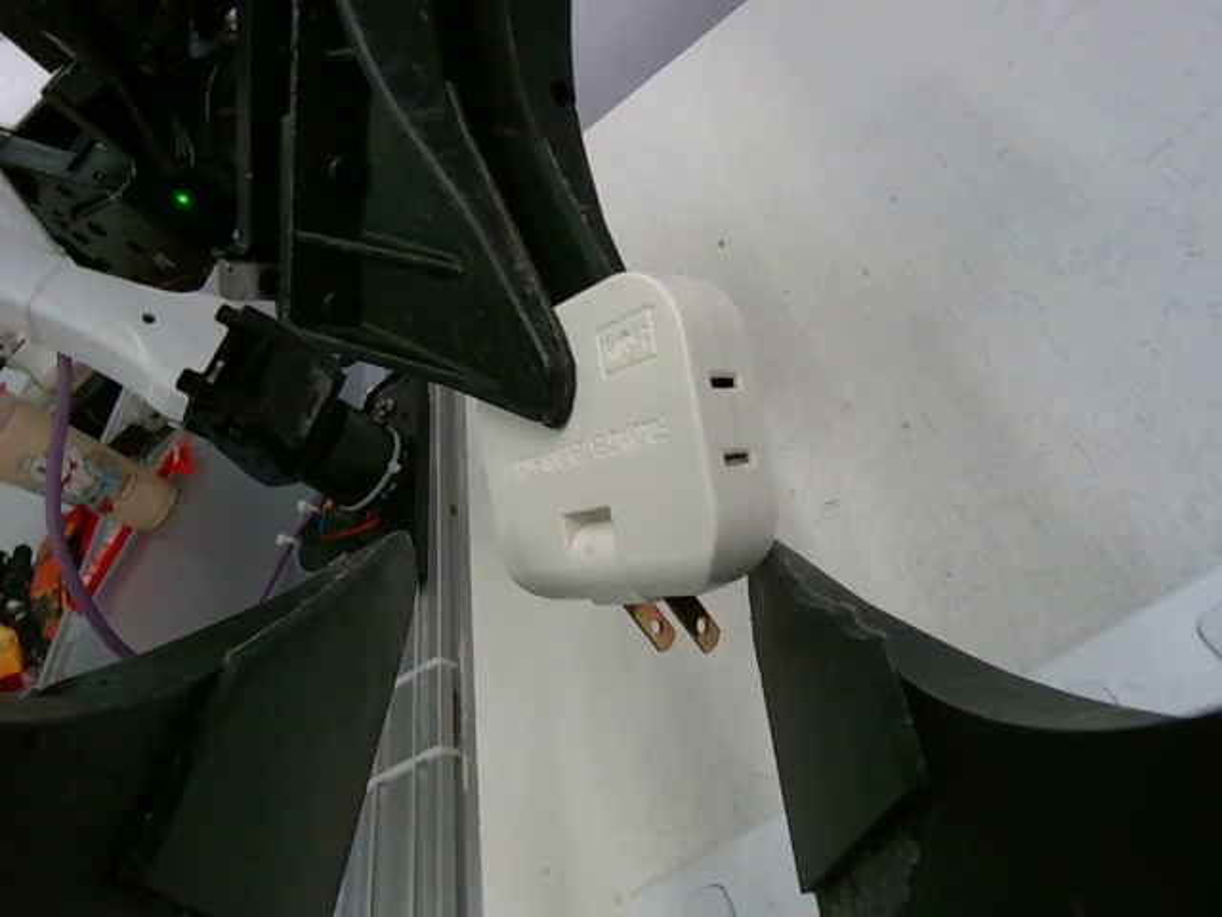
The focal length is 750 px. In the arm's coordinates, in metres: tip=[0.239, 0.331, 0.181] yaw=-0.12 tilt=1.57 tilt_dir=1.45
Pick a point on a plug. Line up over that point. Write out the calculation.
Plug: at (638, 505)
Where the gripper would land: (579, 553)
Gap right in the picture ≈ 0.021 m
Gap up in the picture ≈ -0.004 m
Picture right, in the arm's axes = (cos(yaw), sin(yaw)) = (cos(-0.12), sin(-0.12)) = (0.993, -0.120)
Picture up, in the arm's axes = (-sin(yaw), cos(yaw)) = (0.120, 0.993)
Move = gap right × picture right + gap up × picture up = 0.021 × (0.993, -0.120) + (-0.004) × (0.120, 0.993) = (0.020, -0.006) m
Target = tip + move = (0.239, 0.331) + (0.020, -0.006) = (0.259, 0.325) m
Length of the move = √(0.020² + (-0.006)²) = 0.021 m
Lined up to begin with (within 0.02 m)? 0.021 ≥ 0.02, so no
